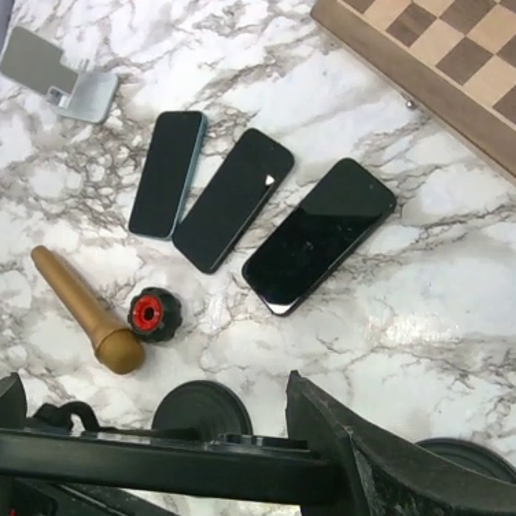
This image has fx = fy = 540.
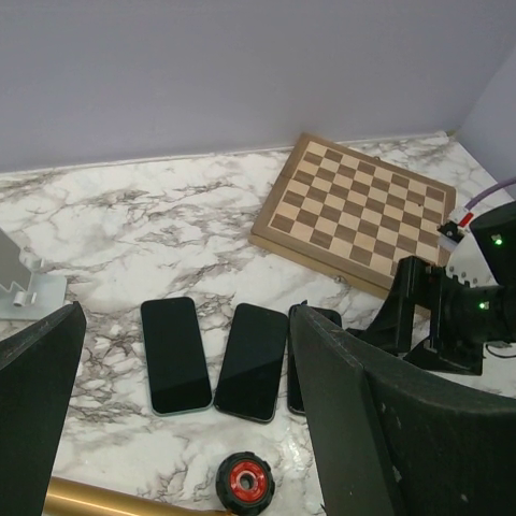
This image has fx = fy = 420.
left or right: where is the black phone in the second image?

left

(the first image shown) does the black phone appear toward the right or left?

right

